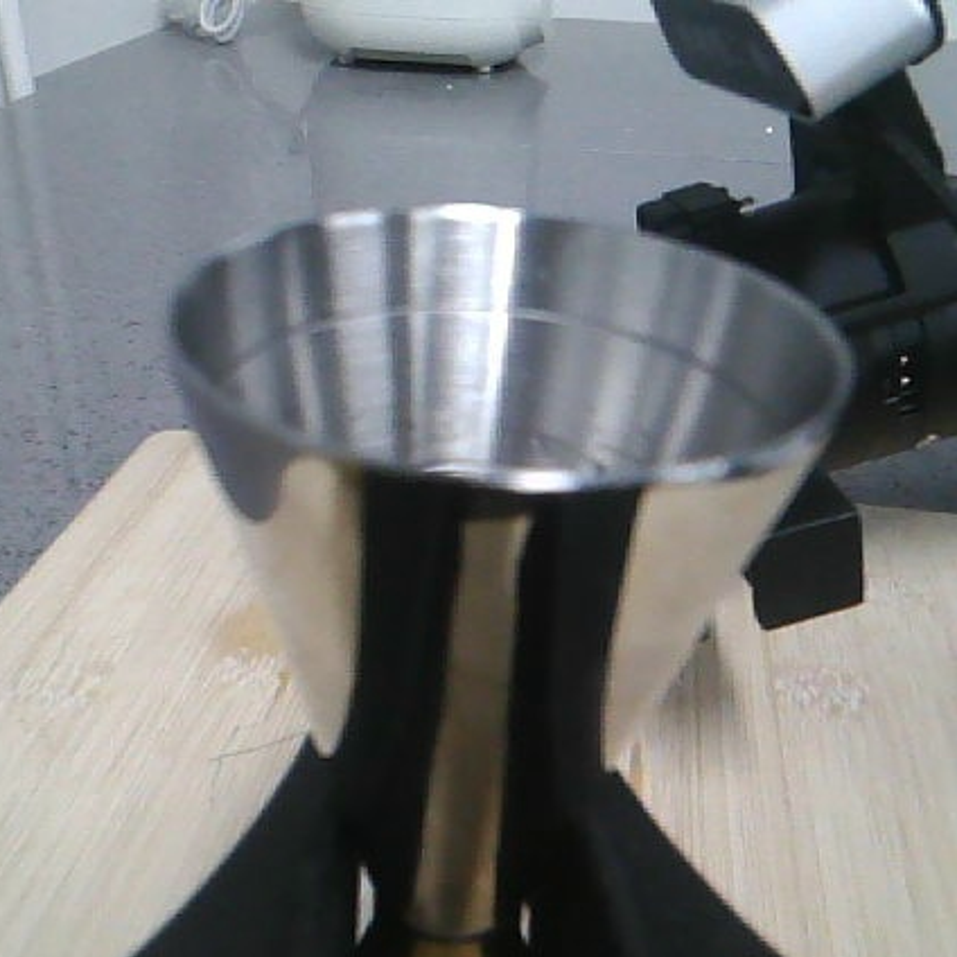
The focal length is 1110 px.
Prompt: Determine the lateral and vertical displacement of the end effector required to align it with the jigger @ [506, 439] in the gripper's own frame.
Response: 0.005 metres right and 0.041 metres up, roughly.

